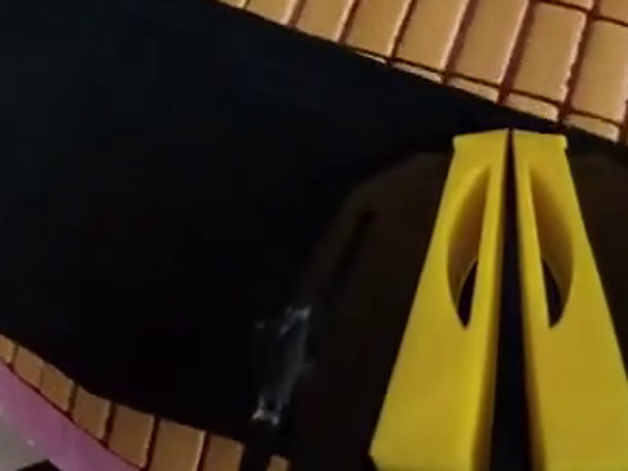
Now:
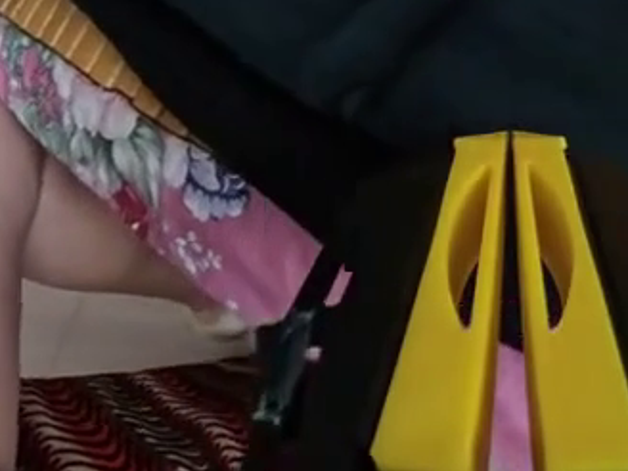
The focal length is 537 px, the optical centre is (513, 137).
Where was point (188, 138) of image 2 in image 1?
out of view
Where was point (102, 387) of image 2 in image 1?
out of view
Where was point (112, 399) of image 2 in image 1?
out of view
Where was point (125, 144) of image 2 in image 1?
out of view
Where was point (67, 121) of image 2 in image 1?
out of view
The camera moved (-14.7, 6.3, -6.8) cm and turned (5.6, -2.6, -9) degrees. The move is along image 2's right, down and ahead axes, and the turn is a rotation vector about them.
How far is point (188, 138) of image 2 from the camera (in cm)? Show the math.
In image 1: out of view, so can't triangulate
Depth ≈ 26.8 cm
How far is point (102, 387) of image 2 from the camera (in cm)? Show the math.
In image 1: out of view, so can't triangulate
Depth ≈ 39.8 cm
